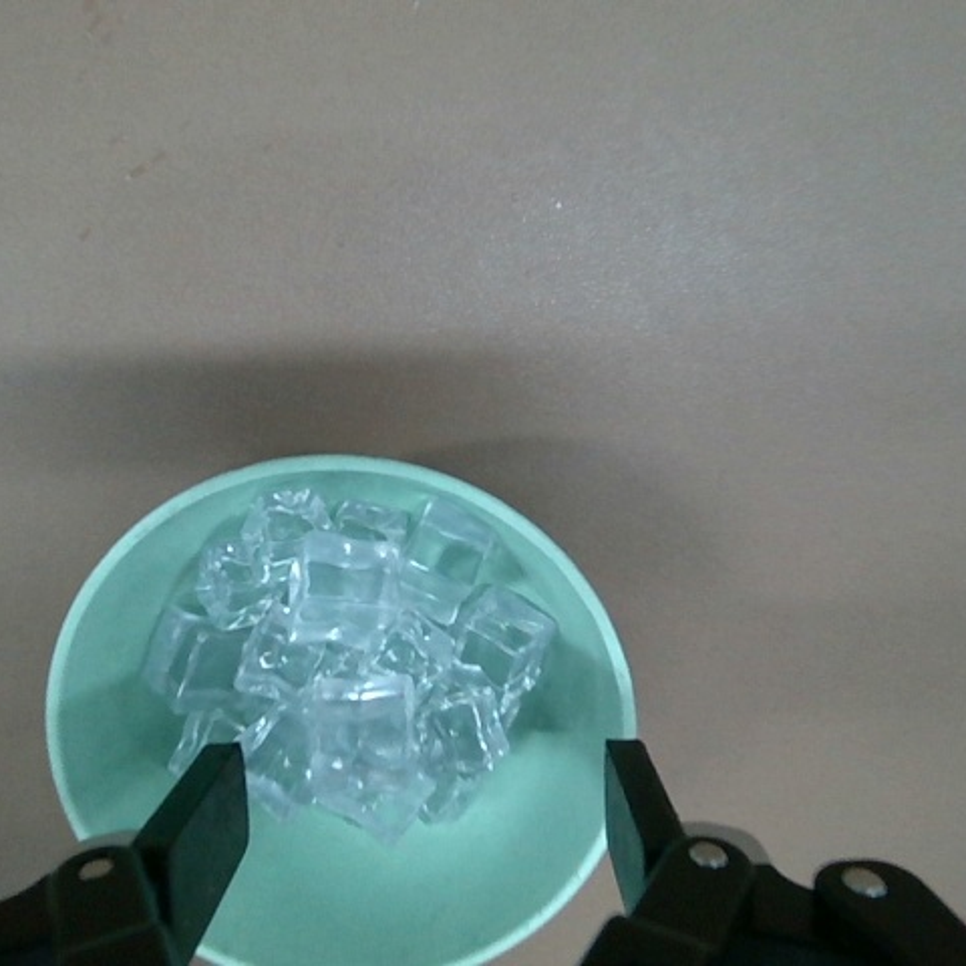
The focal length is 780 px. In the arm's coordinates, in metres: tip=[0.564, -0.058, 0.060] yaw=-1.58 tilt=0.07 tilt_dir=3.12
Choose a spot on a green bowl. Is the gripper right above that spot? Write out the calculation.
Green bowl: at (320, 894)
Where the gripper would land: (432, 683)
Error right in the picture ≈ -0.031 m
Error up in the picture ≈ -0.058 m
Picture right, in the arm's axes = (cos(yaw), sin(yaw)) = (cos(-1.58), sin(-1.58)) = (-0.009, -1.000)
Picture up, in the arm's axes = (-sin(yaw), cos(yaw)) = (1.000, -0.009)
Move = error right × picture right + error up × picture up = -0.031 × (-0.009, -1.000) + (-0.058) × (1.000, -0.009) = (-0.058, 0.032) m
Goal = tip + move = (0.564, -0.058) + (-0.058, 0.032) = (0.506, -0.026) m
Distance to move = √((-0.058)² + 0.032²) = 0.066 m
Lined up (within 0.02 m)? 0.066 ≥ 0.02, so no
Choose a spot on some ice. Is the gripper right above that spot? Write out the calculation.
Ice: at (445, 552)
Where the gripper would land: (432, 683)
Error right in the picture ≈ 0.004 m
Error up in the picture ≈ 0.035 m
Picture right, in the arm's axes = (cos(yaw), sin(yaw)) = (cos(-1.58), sin(-1.58)) = (-0.009, -1.000)
Picture up, in the arm's axes = (-sin(yaw), cos(yaw)) = (1.000, -0.009)
Move = error right × picture right + error up × picture up = 0.004 × (-0.009, -1.000) + 0.035 × (1.000, -0.009) = (0.035, -0.004) m
Goal = tip + move = (0.564, -0.058) + (0.035, -0.004) = (0.599, -0.062) m
Distance to move = √(0.035² + (-0.004)²) = 0.035 m
Lined up (within 0.02 m)? 0.035 ≥ 0.02, so no
